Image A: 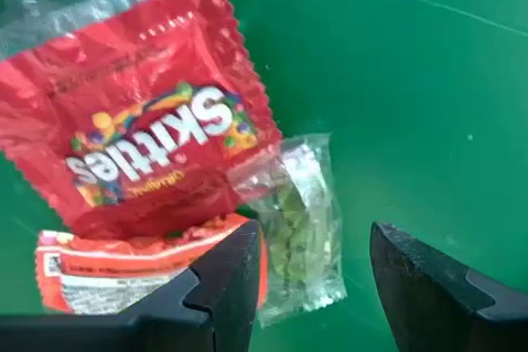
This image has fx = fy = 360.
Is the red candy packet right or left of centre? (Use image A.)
left

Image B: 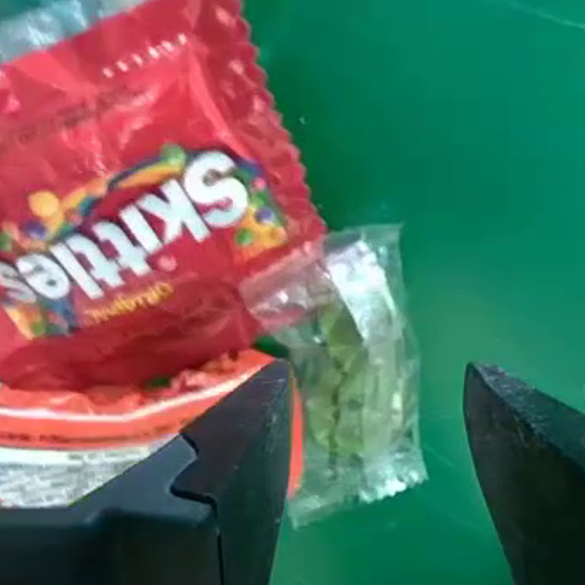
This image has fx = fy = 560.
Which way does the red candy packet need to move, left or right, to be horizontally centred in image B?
right

